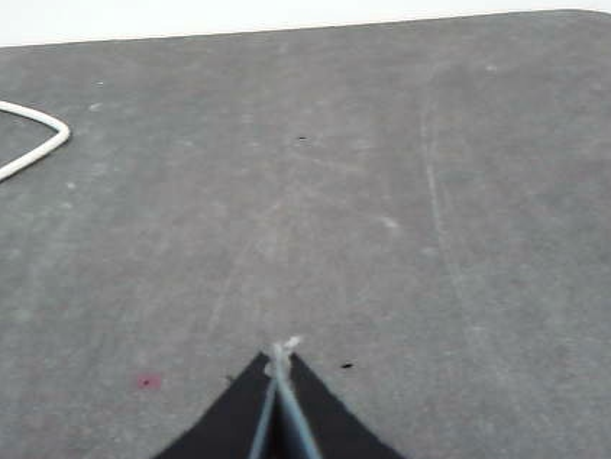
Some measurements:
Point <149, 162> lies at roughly 18.4 inches from the camera.
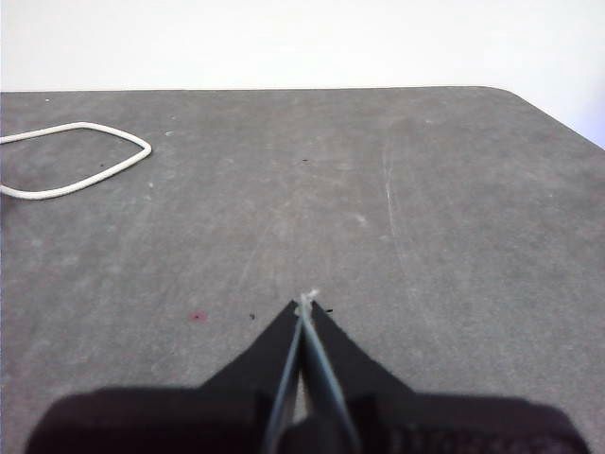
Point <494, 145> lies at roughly 21.3 inches from the camera.
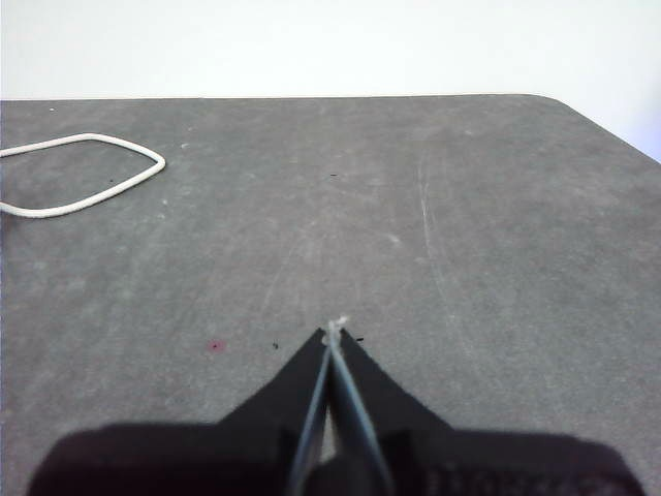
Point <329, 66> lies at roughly 27.5 inches from the camera.
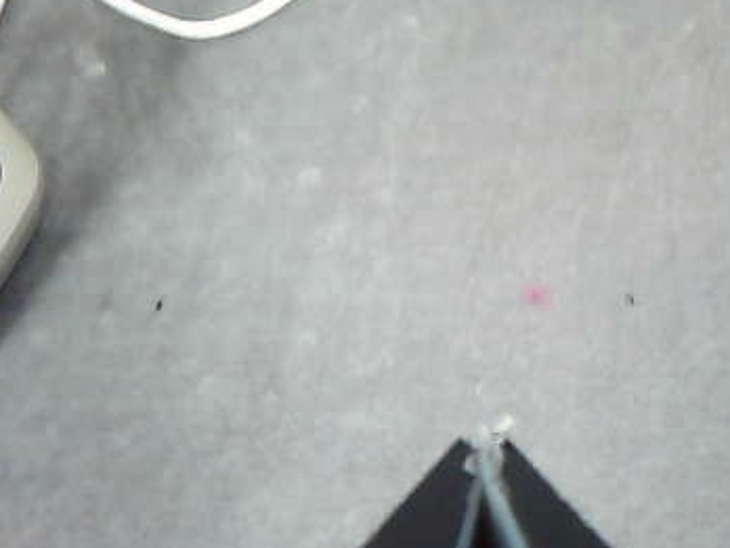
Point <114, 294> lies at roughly 16.7 inches from the camera.
